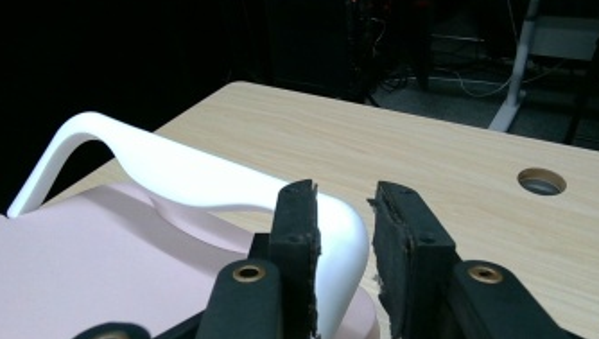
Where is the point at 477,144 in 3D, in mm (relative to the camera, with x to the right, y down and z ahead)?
(232, -32, 502)

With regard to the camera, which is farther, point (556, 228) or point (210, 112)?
point (210, 112)

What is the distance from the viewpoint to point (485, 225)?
0.394m

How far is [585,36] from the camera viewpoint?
135.1 cm

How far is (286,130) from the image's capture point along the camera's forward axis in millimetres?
593

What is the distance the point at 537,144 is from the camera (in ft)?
1.592

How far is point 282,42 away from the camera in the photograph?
1.734m

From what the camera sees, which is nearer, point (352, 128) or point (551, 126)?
point (352, 128)

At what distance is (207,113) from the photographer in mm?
668

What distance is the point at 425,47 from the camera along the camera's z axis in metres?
1.543

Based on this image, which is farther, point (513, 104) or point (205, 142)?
point (513, 104)

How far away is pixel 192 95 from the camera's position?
5.156 ft

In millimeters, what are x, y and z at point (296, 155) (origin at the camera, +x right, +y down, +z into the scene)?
(-3, -19, 536)

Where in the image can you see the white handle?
[192, 174]

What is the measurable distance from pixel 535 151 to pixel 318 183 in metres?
0.273

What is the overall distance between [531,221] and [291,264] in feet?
1.301

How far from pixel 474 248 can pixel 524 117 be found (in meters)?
1.486

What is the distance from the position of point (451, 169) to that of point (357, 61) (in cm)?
143.6
